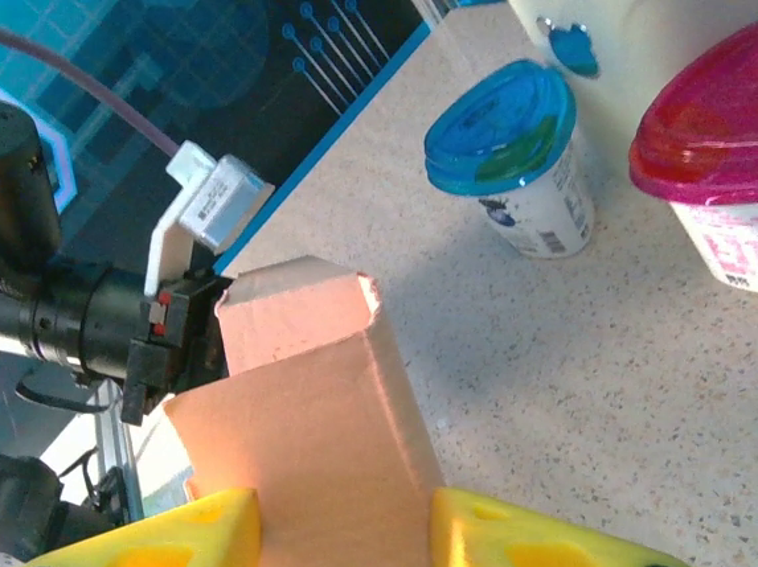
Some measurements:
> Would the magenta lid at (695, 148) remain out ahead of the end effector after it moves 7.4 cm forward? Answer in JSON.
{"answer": true}
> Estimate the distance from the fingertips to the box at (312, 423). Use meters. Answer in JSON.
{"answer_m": 0.020}
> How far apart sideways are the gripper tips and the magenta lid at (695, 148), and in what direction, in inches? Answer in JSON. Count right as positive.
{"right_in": 5.8}
